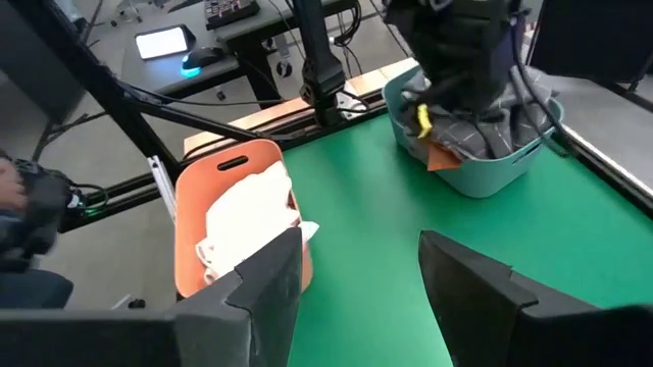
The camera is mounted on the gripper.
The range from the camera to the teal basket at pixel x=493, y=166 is 49.6 centimeters.
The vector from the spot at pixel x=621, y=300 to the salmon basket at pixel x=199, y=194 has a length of 65.8 centimeters.
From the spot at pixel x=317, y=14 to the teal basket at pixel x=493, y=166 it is 38.4 centimeters.
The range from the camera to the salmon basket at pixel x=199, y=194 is 59.7 centimeters.
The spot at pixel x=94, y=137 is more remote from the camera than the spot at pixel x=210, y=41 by 154.9 centimeters.
